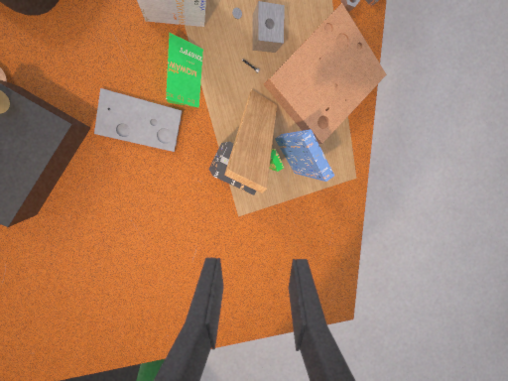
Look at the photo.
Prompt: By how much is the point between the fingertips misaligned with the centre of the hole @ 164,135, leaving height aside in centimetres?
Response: 11.8 cm

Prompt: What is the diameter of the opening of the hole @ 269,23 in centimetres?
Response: 1.8 cm

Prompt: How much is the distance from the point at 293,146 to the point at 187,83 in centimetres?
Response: 23.3 cm

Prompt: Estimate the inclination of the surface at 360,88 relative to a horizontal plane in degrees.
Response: 0 deg

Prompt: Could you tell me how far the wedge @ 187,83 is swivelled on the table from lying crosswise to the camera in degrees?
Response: 83 deg

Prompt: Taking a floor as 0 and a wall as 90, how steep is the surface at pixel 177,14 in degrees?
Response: 90 deg

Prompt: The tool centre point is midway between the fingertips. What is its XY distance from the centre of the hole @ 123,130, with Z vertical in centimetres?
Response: 18.1 cm

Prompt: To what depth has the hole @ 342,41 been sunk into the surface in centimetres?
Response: 0.4 cm

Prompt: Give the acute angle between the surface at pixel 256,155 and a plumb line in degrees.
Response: 43 deg

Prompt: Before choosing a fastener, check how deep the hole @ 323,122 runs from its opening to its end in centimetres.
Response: 1.1 cm

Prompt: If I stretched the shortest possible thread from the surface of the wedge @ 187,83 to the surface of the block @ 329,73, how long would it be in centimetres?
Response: 12.7 cm

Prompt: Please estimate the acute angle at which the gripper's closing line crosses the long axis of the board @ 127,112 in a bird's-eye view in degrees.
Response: 13 deg

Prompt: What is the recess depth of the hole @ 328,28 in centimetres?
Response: 0.4 cm

